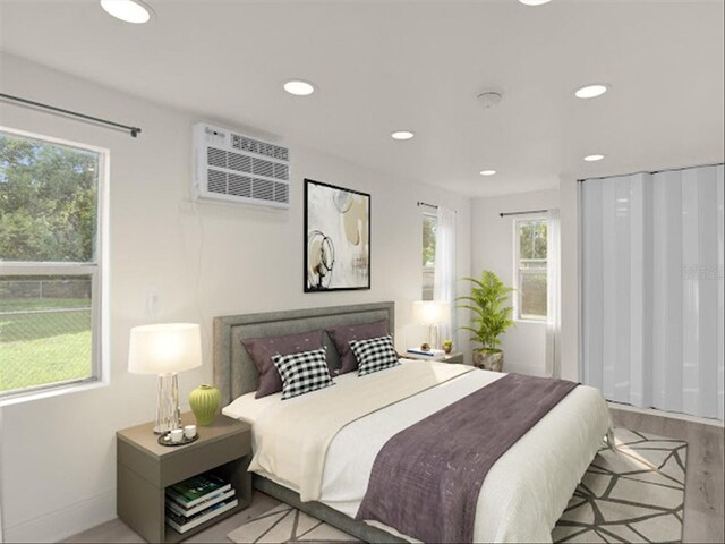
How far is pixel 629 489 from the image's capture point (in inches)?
106

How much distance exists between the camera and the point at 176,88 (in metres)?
2.39

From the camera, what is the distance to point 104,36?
1.87m

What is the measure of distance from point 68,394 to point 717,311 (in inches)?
189

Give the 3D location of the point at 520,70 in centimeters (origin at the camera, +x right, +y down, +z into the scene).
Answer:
(77, -98, 216)

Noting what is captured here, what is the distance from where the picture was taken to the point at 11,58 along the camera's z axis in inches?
80.6

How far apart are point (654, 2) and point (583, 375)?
368 centimetres

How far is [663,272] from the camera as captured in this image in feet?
13.2

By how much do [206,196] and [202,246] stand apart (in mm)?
325

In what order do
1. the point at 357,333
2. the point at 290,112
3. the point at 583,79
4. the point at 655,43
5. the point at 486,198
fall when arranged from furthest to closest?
the point at 486,198
the point at 357,333
the point at 290,112
the point at 583,79
the point at 655,43

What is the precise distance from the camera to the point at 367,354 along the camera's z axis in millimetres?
3451

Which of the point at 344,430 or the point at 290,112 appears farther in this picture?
the point at 290,112

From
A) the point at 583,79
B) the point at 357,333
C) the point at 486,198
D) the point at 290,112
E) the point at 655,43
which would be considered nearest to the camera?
the point at 655,43

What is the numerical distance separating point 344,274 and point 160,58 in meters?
2.24

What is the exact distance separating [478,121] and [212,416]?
96.4 inches

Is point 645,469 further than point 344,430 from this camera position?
Yes

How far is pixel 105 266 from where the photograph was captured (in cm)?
241

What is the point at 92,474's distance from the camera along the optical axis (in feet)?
7.63

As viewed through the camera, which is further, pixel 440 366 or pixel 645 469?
pixel 440 366

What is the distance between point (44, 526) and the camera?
2.15 metres

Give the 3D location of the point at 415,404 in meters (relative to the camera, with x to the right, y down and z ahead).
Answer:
(0.32, 0.80, 2.67)

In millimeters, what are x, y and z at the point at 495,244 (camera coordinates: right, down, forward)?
(1731, -361, 5730)

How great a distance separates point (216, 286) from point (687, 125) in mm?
3325
